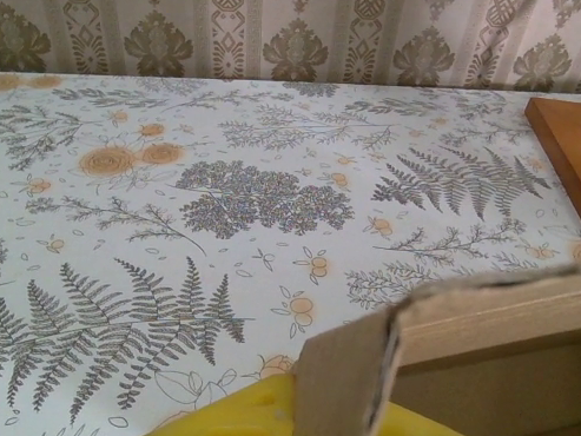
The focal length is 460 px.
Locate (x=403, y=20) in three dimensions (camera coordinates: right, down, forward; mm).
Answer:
(117, -204, 478)

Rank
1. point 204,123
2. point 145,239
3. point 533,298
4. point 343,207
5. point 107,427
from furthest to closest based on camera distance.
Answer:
1. point 204,123
2. point 343,207
3. point 145,239
4. point 107,427
5. point 533,298

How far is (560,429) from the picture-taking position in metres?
0.21

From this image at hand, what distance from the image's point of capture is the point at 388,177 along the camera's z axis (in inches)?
14.51

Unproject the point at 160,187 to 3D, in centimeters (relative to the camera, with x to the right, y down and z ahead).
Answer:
(-9.5, -2.2, 33.7)

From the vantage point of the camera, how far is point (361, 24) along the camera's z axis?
47.7 cm

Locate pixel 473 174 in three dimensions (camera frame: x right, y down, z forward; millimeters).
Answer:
(152, -36, 381)

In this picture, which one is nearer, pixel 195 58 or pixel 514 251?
pixel 514 251

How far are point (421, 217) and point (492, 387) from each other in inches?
5.93

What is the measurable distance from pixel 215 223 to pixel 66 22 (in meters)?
0.29

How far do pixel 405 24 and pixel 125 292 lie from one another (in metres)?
0.39

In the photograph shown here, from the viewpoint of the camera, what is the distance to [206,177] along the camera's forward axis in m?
0.35

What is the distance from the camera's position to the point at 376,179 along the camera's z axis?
14.35 inches

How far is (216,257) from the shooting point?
28.7 centimetres

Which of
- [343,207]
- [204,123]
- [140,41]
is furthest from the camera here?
[140,41]

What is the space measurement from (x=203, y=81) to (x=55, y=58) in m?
0.15

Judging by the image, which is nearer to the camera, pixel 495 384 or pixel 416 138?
pixel 495 384

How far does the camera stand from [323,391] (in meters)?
0.07

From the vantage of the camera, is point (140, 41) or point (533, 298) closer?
point (533, 298)

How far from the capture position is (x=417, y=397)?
19.7cm

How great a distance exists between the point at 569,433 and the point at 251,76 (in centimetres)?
42.6

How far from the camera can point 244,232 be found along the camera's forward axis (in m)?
0.31

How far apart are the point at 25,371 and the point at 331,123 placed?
1.032ft
